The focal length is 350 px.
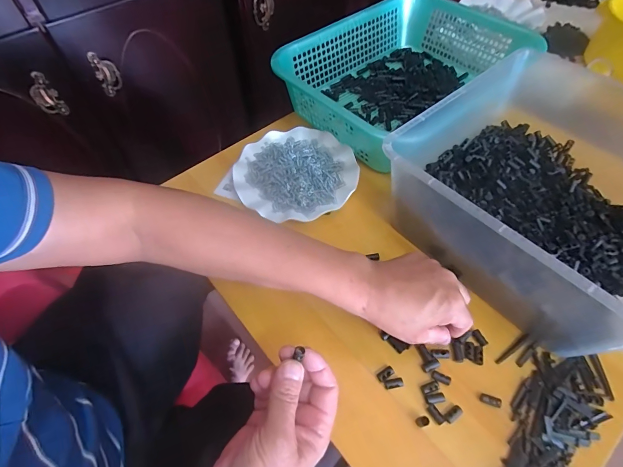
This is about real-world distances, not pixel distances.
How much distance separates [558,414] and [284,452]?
10.84 inches

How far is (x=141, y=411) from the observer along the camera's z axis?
1.391ft

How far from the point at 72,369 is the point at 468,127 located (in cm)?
60.6

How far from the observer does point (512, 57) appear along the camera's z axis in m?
0.470

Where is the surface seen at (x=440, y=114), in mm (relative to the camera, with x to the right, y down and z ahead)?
(164, -153, 446)

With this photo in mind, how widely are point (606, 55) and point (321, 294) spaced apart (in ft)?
2.300

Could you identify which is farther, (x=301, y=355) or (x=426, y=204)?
(x=426, y=204)

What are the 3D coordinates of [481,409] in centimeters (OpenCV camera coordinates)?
(17.0, 17.6, 36.1)

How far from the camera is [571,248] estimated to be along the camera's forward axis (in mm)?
424

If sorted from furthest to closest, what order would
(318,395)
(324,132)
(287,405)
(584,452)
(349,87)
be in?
(349,87), (324,132), (584,452), (318,395), (287,405)

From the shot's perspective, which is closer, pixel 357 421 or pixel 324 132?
pixel 357 421

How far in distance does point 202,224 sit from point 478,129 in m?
0.419

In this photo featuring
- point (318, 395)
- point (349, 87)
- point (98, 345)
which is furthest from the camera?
point (349, 87)

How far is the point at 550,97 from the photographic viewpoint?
28.01 inches

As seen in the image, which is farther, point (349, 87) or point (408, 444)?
point (349, 87)

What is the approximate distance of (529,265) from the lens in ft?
1.319

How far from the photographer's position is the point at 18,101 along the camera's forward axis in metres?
0.594

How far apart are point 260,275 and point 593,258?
0.391m

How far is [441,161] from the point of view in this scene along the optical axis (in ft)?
1.582

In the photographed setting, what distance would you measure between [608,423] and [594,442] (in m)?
0.028

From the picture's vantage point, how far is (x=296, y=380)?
29.1cm

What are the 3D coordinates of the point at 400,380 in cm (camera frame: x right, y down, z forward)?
(9.2, 15.3, 37.2)

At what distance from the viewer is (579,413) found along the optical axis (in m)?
0.353
